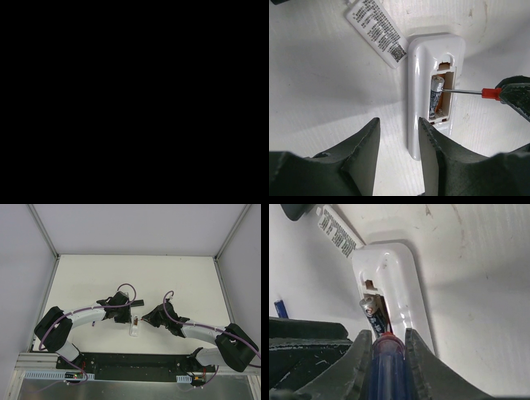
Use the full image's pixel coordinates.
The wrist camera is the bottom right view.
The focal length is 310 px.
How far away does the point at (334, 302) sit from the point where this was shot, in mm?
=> about 288 mm
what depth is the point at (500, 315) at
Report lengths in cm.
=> about 15 cm
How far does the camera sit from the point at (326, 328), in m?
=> about 0.25 m
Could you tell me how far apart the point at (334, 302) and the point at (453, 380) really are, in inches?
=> about 9 in
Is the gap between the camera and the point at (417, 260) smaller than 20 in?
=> yes
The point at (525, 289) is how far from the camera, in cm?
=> about 14 cm
